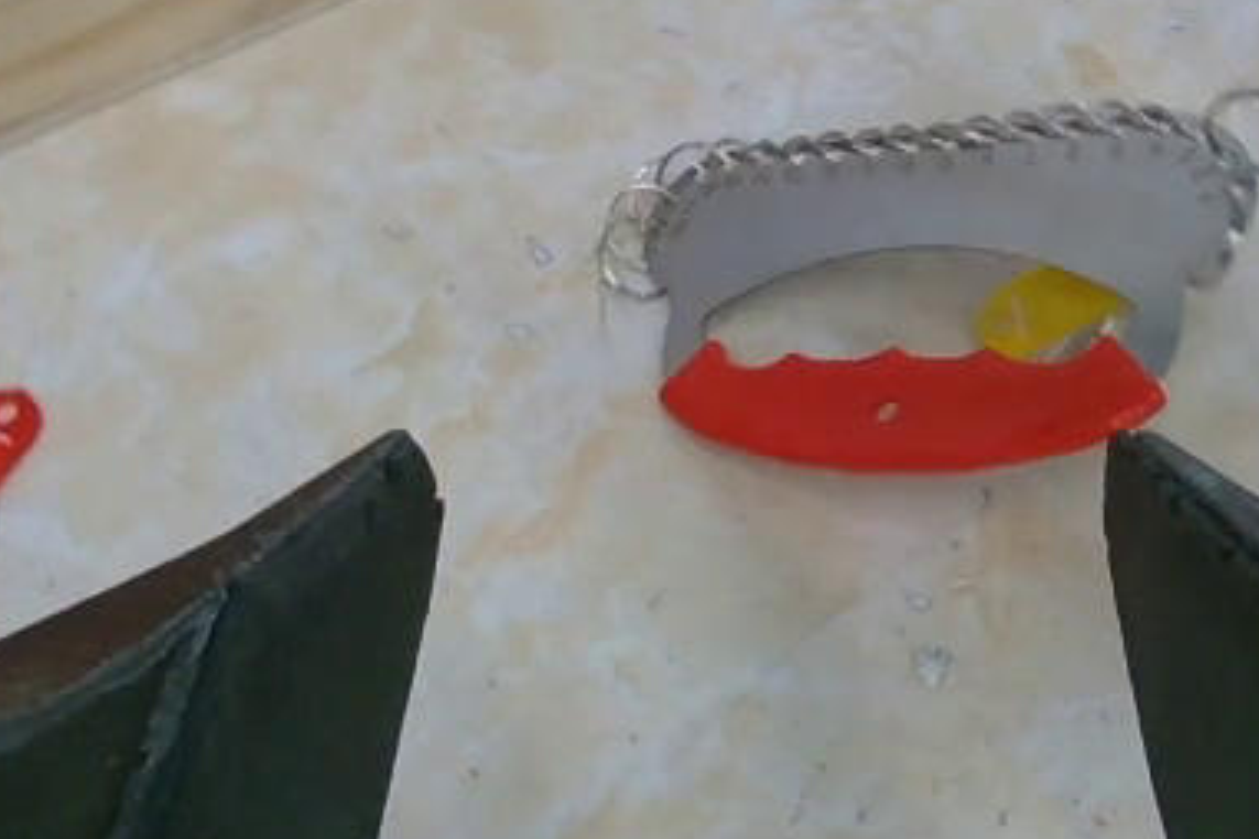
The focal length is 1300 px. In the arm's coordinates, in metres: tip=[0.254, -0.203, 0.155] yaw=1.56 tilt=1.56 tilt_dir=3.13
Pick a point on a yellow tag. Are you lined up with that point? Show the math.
Yellow tag: at (1052, 305)
Where the gripper would land if it went straight down: (769, 837)
Offset right in the picture ~ 0.065 m
Offset up in the picture ~ 0.111 m
Picture right, in the arm's axes = (cos(yaw), sin(yaw)) = (cos(1.56), sin(1.56)) = (0.011, 1.000)
Picture up, in the arm's axes = (-sin(yaw), cos(yaw)) = (-1.000, 0.011)
Move = offset right * picture right + offset up * picture up = 0.065 * (0.011, 1.000) + 0.111 * (-1.000, 0.011) = (-0.110, 0.066) m
New position = tip + move = (0.254, -0.203) + (-0.110, 0.066) = (0.144, -0.137) m
Length of the move = sqrt((-0.110)**2 + 0.066**2) = 0.128 m
Lined up (within 0.02 m)? 0.128 >= 0.02, so no
